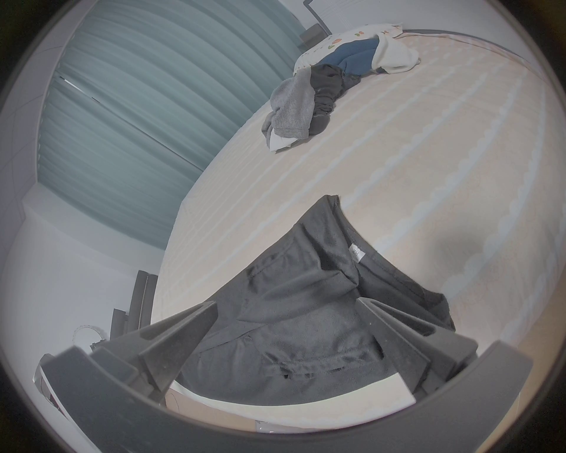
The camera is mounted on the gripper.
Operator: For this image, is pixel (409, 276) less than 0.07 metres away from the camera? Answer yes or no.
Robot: no
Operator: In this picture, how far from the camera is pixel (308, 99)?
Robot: It's 0.275 metres away.
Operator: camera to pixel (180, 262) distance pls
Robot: About 0.581 metres from the camera.
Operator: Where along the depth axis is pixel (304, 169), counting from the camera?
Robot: Its depth is about 0.284 metres.
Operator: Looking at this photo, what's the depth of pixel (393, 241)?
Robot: 0.138 metres from the camera.
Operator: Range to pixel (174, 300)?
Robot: I'd estimate 0.476 metres.
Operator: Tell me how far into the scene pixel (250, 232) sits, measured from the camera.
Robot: 0.309 metres from the camera.
